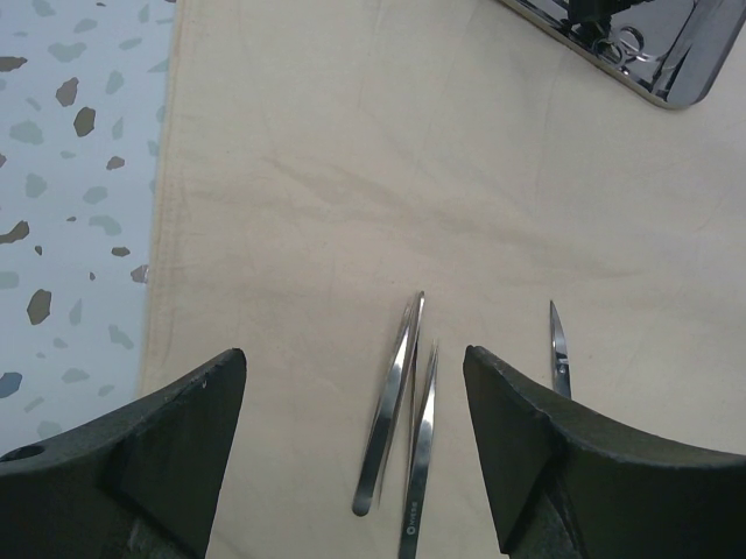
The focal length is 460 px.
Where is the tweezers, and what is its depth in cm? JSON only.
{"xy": [405, 348], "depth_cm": 28.2}
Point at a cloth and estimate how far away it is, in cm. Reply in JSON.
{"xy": [366, 151], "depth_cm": 30.5}
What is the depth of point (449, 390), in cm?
28.4
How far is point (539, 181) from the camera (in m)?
0.321
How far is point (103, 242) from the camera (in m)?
0.273
